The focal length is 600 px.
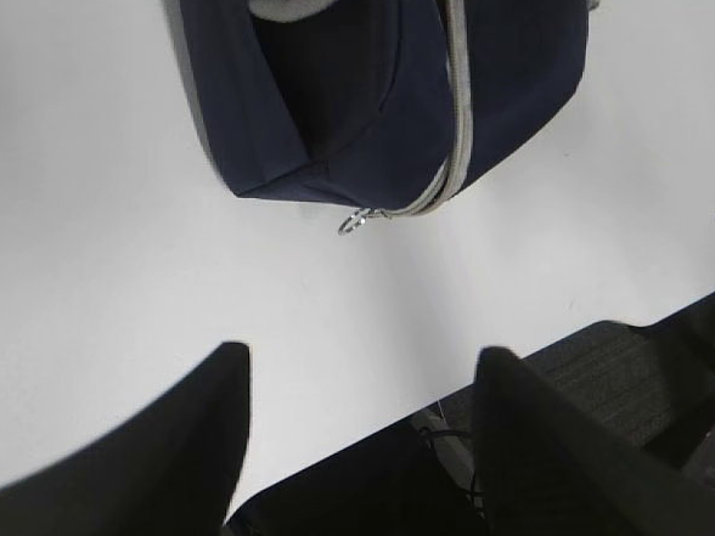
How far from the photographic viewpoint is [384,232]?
1.445ft

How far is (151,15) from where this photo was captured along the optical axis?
383 mm

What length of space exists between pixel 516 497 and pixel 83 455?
64mm

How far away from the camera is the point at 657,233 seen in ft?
1.766

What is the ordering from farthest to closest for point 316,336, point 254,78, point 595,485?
point 316,336, point 254,78, point 595,485

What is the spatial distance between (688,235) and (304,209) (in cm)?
36.7

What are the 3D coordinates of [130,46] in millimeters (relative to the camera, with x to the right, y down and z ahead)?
(-143, -140, 378)

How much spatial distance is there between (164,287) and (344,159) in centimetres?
17.4

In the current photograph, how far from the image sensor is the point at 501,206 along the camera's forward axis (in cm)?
47.9

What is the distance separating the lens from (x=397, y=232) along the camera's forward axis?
0.444 meters

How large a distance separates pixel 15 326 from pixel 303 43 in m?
0.236

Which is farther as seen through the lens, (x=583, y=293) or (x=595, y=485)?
(x=583, y=293)

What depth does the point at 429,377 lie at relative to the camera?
1.479 ft

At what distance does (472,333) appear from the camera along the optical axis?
46.6cm

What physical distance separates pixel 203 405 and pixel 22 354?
31.4 cm

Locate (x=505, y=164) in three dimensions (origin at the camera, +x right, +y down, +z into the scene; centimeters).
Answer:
(11.9, -8.4, 48.2)

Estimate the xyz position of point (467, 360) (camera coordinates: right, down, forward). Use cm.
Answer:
(8.5, 7.1, 46.4)

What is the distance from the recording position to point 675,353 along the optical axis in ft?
4.879

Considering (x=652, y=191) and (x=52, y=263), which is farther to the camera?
(x=652, y=191)

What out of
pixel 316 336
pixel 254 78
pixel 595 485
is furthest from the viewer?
pixel 316 336

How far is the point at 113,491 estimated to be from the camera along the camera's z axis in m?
0.066

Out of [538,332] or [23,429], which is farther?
[538,332]

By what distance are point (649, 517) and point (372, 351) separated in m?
0.372
